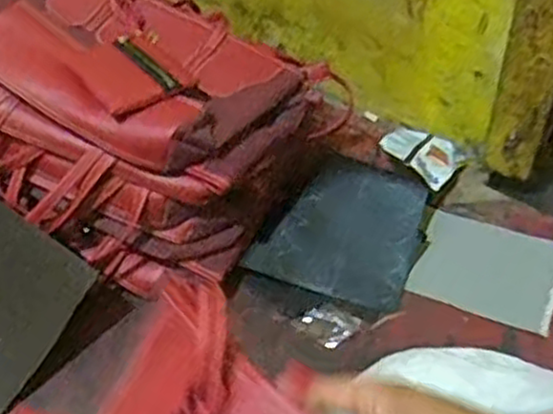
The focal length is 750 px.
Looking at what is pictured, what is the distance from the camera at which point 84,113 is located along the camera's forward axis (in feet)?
2.658

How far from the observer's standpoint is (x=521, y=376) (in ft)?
2.057

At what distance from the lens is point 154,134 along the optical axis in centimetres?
79.7

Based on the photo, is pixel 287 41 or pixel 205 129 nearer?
pixel 205 129

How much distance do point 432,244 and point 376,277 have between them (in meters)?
0.082

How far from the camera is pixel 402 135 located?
3.398 ft

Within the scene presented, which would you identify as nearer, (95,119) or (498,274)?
(95,119)

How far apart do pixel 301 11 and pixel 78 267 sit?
499 mm

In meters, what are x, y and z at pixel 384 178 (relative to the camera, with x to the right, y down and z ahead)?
(0.135, -0.035, 0.960)

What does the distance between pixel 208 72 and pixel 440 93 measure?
1.016 feet

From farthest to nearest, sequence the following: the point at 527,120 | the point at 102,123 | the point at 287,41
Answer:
the point at 287,41 → the point at 527,120 → the point at 102,123

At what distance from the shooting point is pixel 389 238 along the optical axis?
93.3 centimetres

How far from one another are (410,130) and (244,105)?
308 mm

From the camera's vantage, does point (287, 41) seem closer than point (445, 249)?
No

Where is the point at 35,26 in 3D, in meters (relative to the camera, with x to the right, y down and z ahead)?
(-0.293, -0.221, 0.898)

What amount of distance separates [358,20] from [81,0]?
0.370m

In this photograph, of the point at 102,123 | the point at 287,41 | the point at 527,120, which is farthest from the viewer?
the point at 287,41

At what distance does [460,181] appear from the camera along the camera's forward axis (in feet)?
3.270

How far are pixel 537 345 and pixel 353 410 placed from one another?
1.700 ft

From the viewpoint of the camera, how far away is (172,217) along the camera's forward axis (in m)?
0.849

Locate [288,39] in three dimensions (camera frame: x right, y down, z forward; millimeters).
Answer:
(18, -254, 1149)

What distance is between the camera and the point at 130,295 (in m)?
0.897

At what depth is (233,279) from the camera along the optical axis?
2.871 ft
